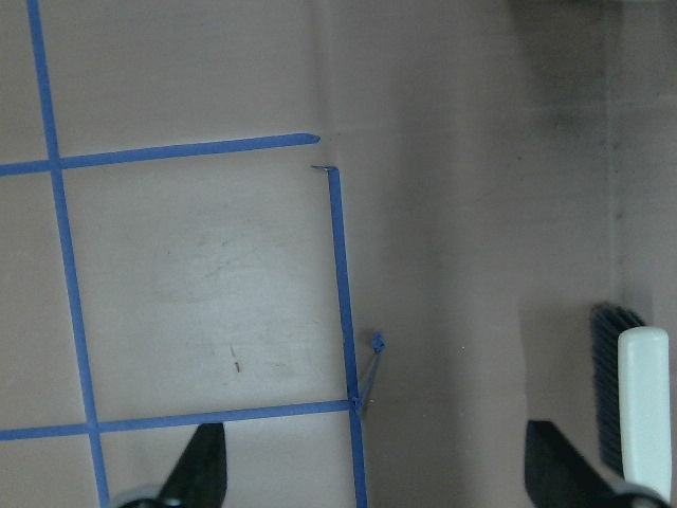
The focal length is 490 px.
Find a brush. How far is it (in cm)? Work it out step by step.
Location: (628, 348)
Edges: (628, 309), (634, 483)
Span in pixels = sqrt((634 - 628)^2 + (483 - 309)^2) = 174 px
Physical span: about 14.3 cm
Distance from the camera = focal length * physical span / span in pixels = 490 * 14.3 / 174 = 40.3 cm
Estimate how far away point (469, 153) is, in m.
0.425
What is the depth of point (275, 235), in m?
0.433
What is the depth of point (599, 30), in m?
0.413
